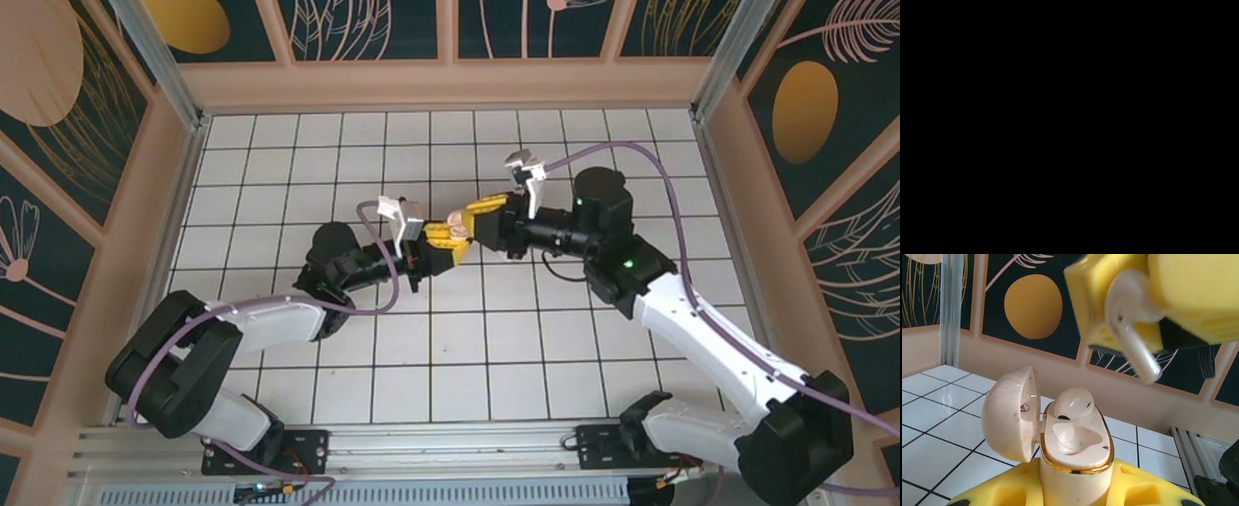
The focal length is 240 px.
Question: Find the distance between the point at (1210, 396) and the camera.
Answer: Its depth is about 64.8 centimeters.

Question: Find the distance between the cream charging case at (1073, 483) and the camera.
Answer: Its depth is about 6.2 centimeters.

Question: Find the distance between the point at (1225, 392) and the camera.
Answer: Its depth is about 63.6 centimeters.

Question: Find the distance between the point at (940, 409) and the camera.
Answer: Its depth is about 51.0 centimeters.

